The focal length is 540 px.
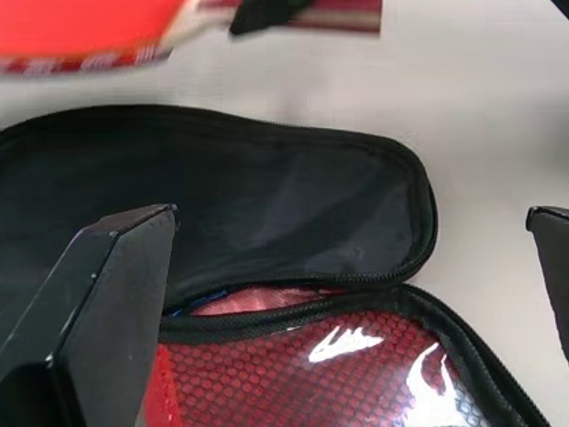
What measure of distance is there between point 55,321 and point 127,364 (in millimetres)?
17

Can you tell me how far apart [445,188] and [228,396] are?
15.4 cm

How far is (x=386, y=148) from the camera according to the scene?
0.977 ft

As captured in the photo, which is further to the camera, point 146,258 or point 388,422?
point 388,422

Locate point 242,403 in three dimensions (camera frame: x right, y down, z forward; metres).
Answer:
(-0.015, 0.067, 0.195)

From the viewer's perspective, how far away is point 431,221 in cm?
25.6

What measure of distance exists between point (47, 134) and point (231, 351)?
8.58 inches

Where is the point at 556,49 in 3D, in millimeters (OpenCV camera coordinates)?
(195, -118, 369)

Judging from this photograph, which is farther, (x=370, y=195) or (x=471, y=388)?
(x=370, y=195)

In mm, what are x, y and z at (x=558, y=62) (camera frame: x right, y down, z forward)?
(190, -105, 357)

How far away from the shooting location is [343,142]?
12.08 inches

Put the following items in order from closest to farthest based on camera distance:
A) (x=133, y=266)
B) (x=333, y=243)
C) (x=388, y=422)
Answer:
1. (x=133, y=266)
2. (x=388, y=422)
3. (x=333, y=243)

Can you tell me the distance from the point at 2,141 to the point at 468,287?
29.2cm

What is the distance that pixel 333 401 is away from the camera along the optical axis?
0.194 metres

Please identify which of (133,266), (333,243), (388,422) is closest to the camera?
(133,266)

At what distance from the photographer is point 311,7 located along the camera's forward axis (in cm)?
27.6

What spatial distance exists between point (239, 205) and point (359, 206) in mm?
64

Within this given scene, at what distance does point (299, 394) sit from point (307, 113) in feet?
0.664

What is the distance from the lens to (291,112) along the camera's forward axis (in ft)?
1.165

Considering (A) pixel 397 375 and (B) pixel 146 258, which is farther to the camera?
(A) pixel 397 375

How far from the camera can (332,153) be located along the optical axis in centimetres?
30.5

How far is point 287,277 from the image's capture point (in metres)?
0.234

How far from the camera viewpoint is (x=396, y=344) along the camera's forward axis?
0.685ft
